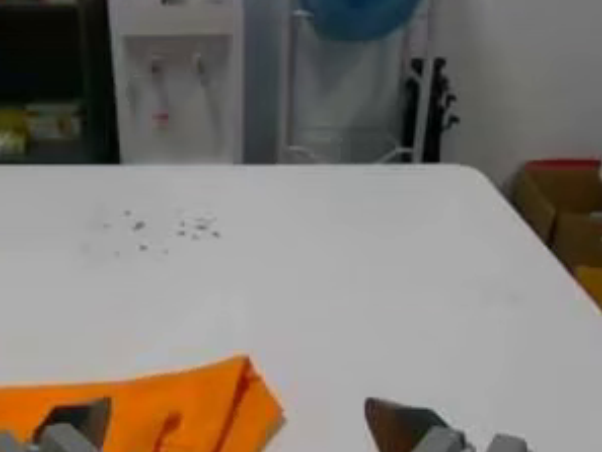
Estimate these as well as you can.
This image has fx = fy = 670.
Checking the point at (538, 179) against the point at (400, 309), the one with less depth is the point at (400, 309).
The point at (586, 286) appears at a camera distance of 1.7m.
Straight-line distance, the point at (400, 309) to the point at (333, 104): 1.5m.
